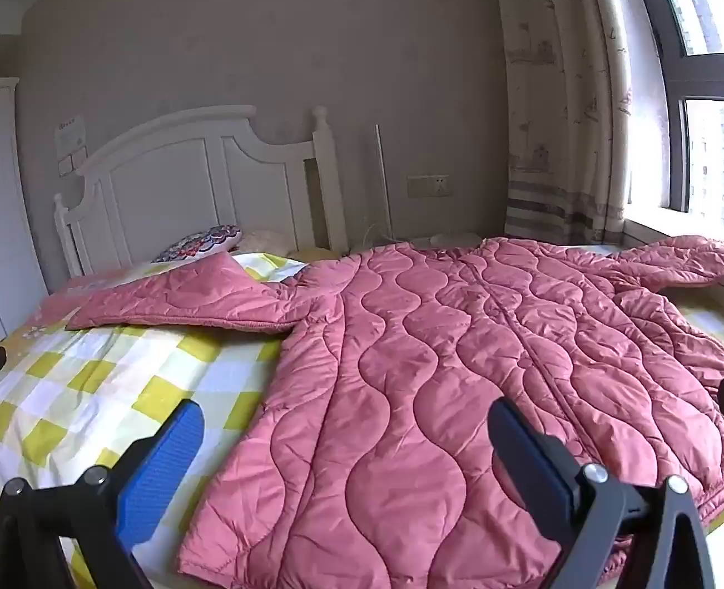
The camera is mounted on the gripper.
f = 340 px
**Question:** How far is the patterned pillow at (202, 244) located from the large pink quilted coat at (459, 373)? Measure in centimetres.
**Answer:** 100.4 centimetres

**Question:** How far is the yellow-and-white checked sheet at (114, 380) located from the white headboard at (191, 184)? Measure in centimetres.
**Answer:** 120.7 centimetres

**Question:** How far is pixel (276, 153) located from pixel (476, 541)? Measure in centimetres.
**Answer:** 134.8 centimetres

**Question:** How far is pixel (90, 197) located from pixel (422, 192)? Measure in centimetres.
**Answer:** 160.8 centimetres

